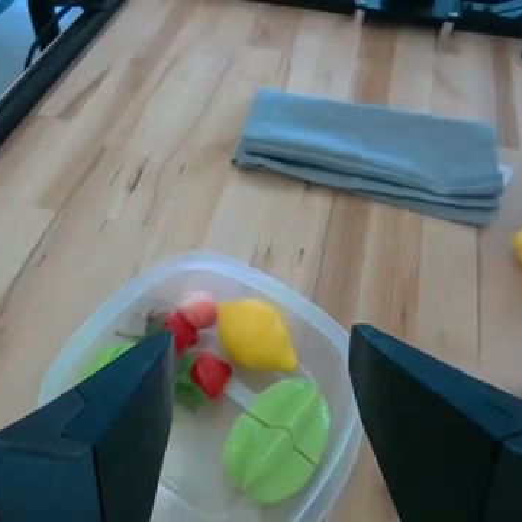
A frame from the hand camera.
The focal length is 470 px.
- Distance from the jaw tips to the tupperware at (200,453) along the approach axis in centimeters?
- 13.6 centimeters
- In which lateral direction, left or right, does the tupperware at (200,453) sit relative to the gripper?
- Left
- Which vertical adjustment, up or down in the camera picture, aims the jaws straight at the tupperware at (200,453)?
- Down
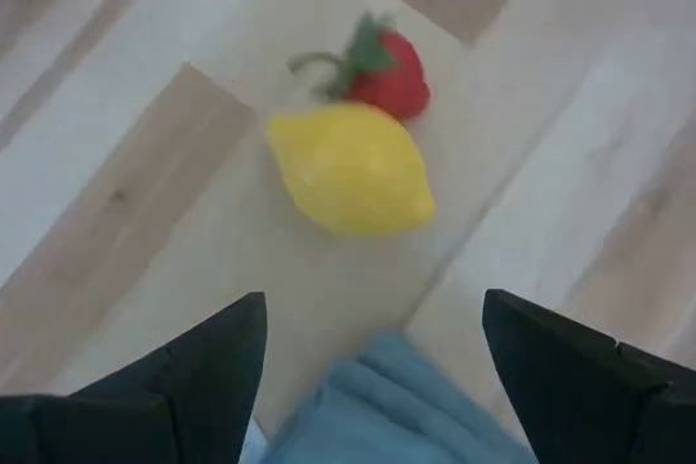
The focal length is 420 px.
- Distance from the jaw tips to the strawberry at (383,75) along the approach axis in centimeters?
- 5.4 centimeters
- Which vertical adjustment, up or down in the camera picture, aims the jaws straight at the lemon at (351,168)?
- Up
